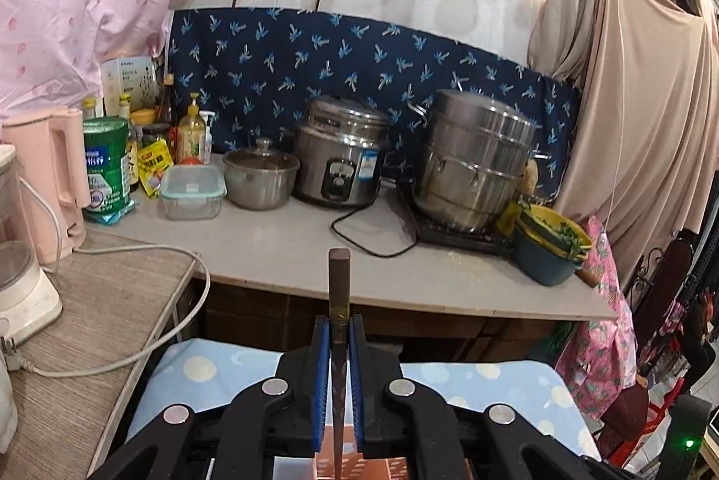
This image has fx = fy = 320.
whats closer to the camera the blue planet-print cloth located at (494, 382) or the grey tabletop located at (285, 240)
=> the blue planet-print cloth
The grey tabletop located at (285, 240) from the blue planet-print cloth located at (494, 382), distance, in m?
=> 0.483 m
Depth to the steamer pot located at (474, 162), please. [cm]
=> 66.6 cm
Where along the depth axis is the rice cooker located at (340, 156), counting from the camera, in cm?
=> 74.3 cm
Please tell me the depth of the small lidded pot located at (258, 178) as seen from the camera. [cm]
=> 69.8 cm
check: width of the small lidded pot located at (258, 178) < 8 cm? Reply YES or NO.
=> NO
